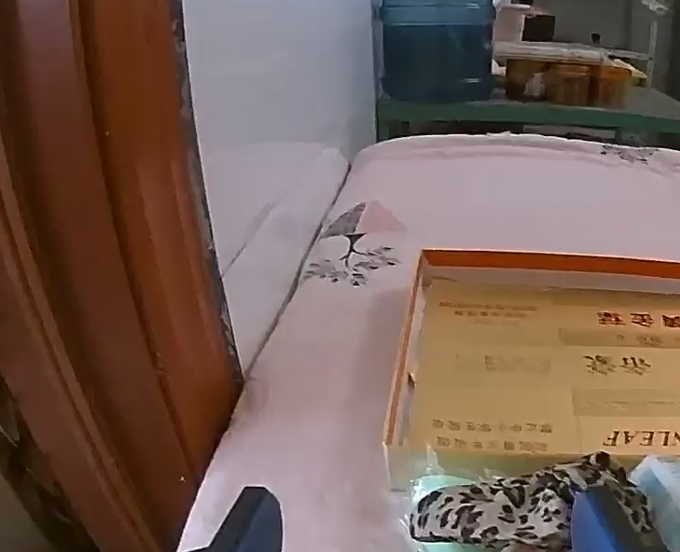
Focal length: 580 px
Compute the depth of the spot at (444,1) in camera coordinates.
1169 mm
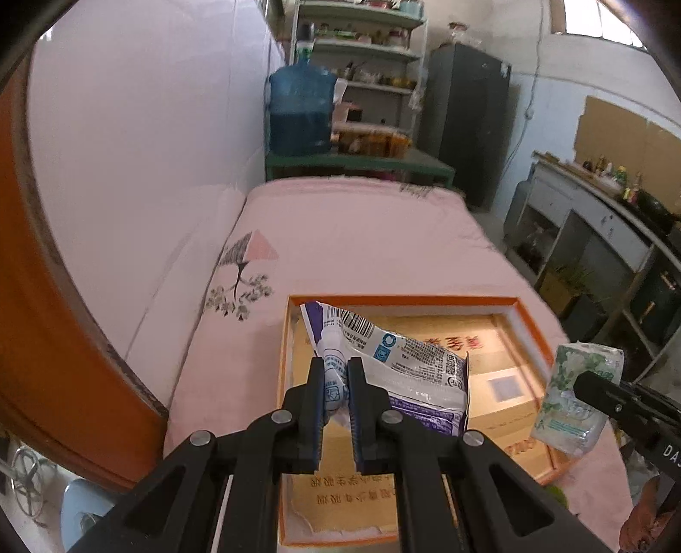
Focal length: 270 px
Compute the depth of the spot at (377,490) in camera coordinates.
149 mm
